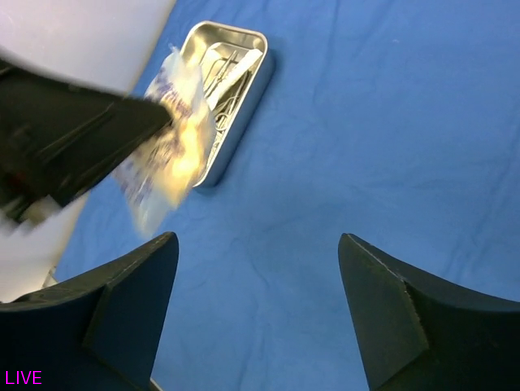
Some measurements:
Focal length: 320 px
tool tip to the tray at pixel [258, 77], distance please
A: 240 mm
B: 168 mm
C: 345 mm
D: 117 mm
C
